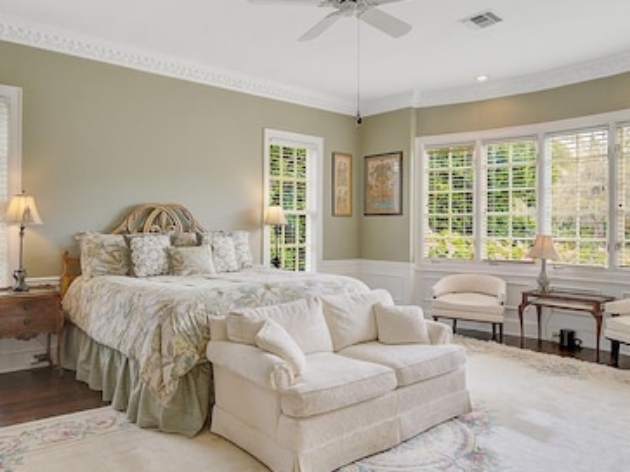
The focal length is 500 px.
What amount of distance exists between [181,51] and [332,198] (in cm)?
310

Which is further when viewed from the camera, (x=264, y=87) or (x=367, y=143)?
(x=367, y=143)

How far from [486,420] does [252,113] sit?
4.41m

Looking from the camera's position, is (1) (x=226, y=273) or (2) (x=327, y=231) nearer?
(1) (x=226, y=273)

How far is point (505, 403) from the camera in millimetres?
4026

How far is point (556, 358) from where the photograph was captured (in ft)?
17.6

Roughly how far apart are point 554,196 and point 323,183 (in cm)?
292

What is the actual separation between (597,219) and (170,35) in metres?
5.08

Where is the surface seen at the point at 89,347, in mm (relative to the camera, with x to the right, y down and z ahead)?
(-1980, 976, 4215)

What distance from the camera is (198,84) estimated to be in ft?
18.9

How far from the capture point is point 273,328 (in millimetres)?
2982

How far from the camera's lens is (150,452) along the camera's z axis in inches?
116

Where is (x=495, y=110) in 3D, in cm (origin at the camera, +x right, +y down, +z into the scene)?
(230, -164, 670)

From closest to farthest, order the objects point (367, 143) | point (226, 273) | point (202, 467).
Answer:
point (202, 467)
point (226, 273)
point (367, 143)

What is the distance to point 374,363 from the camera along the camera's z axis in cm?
321

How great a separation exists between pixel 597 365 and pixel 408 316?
2.58 meters

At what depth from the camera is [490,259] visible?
678 cm

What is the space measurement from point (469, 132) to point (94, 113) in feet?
15.5

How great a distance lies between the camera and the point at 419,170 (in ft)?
23.9

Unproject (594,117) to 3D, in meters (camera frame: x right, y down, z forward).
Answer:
(3.12, -1.35, 5.95)

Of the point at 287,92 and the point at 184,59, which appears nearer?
the point at 184,59

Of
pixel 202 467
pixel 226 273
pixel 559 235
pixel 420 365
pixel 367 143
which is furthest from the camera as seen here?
pixel 367 143

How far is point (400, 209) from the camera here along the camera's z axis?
731 cm
